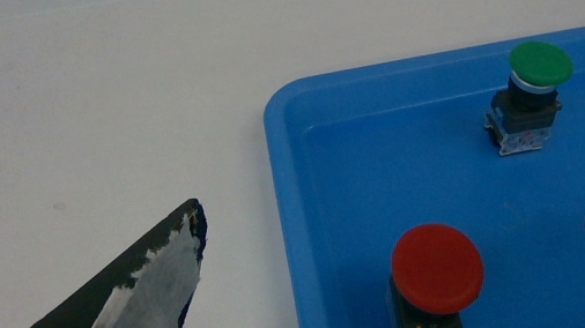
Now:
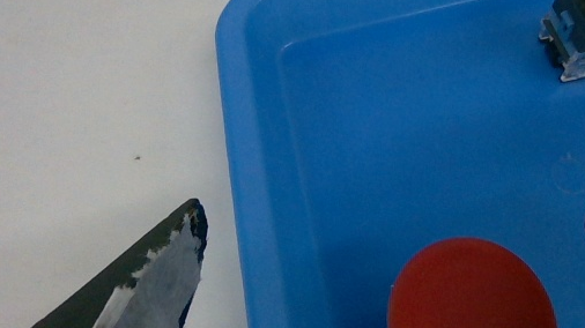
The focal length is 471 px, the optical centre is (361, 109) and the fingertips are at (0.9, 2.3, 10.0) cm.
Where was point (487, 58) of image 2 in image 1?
[449, 139]
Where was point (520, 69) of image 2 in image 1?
[473, 147]
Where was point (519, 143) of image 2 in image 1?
[473, 196]
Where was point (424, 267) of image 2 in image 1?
[413, 239]
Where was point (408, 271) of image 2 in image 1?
[401, 242]
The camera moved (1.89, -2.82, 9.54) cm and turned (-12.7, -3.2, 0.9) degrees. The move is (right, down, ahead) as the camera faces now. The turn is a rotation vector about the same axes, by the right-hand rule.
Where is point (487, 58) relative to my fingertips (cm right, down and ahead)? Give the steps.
In image 1: (449, 139)
Lens distortion: small
Without the rotation = (449, 139) rotated by (12.7, 3.2, -0.9) degrees = (477, 32)
Disparity in y = 32 - 58 = -26 px
Pixels from centre = 32 - 109 = -77 px
Depth = (focal length · move down - pixels from centre · move ahead) / disparity = (471 · (-2.82) - (-77) · 9.54) / (-26) = (-1328.22 - (-734.58)) / (-26) = -593.64 / (-26) = 22.8 cm
Right of the camera = (x - centre x) · depth / focal length = (487 - 361) · 22.8 / 471 = 6.1 cm
Down from the camera = (y - centre y) · depth / focal length = (58 - 109) · 22.8 / 471 = -2.5 cm
From the fingertips = (right, down, depth) - fingertips = (6.1, -2.5, 22.8) - (0.9, 2.3, 10.0) = (5.2, -4.8, 12.8) cm
Would the fingertips close on that exact spot? no
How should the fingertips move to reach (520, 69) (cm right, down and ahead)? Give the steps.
In image 1: (473, 147)
Lens distortion: small
Without the rotation = (473, 147) rotated by (12.7, 3.2, -0.9) degrees = (502, 40)
Disparity in y = 40 - 69 = -29 px
Pixels from centre = 40 - 109 = -69 px
Depth = (focal length · move down - pixels from centre · move ahead) / disparity = (471 · (-2.82) - (-69) · 9.54) / (-29) = (-1328.22 - (-658.26)) / (-29) = -669.96 / (-29) = 23.1 cm
Right of the camera = (x - centre x) · depth / focal length = (520 - 361) · 23.1 / 471 = 7.8 cm
Down from the camera = (y - centre y) · depth / focal length = (69 - 109) · 23.1 / 471 = -2.0 cm
From the fingertips = (right, down, depth) - fingertips = (7.8, -2.0, 23.1) - (0.9, 2.3, 10.0) = (6.9, -4.3, 13.1) cm
Would the fingertips close on that exact spot? no
